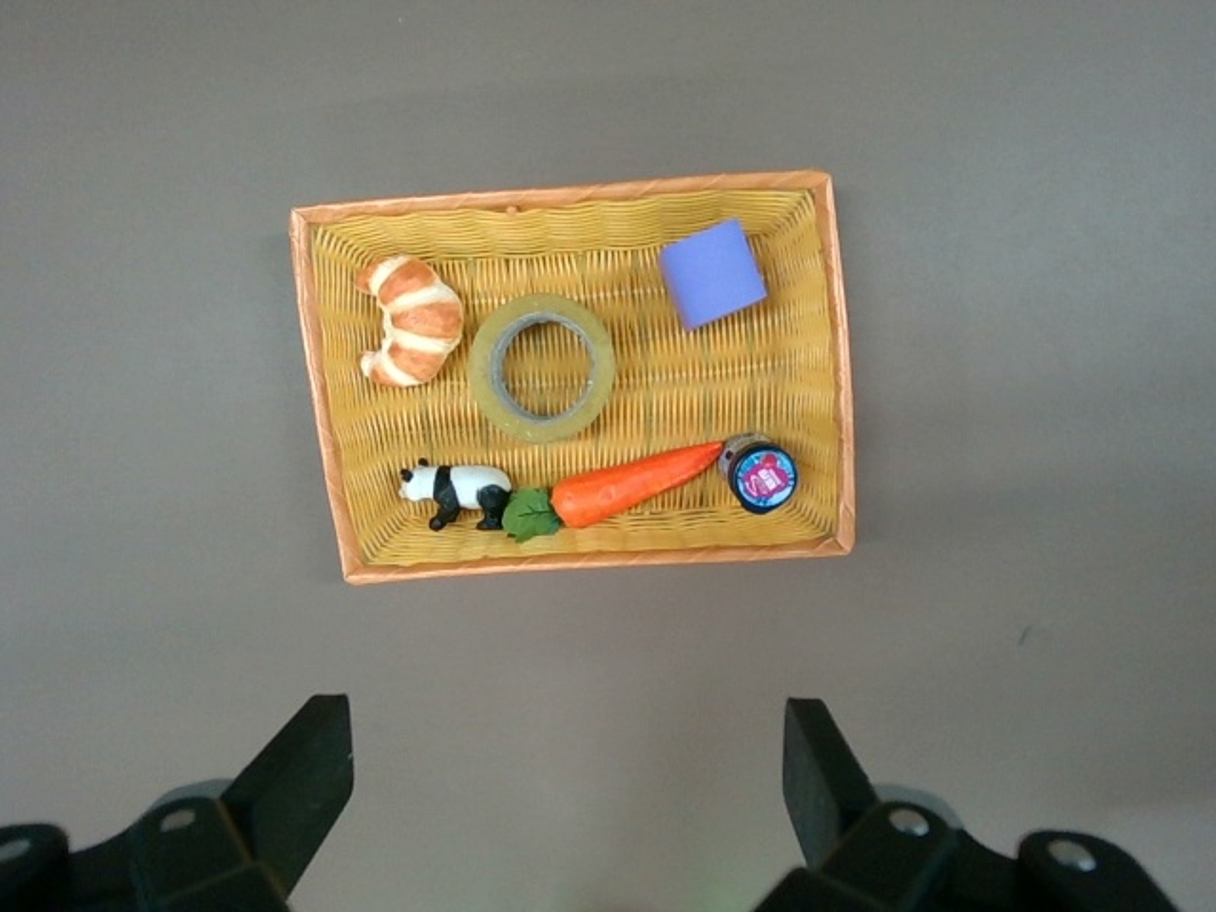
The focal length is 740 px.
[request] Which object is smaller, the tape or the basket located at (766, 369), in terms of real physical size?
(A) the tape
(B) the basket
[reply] (A)
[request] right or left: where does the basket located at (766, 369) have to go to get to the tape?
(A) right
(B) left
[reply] (B)
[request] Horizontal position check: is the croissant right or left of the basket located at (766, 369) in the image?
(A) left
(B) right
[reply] (A)
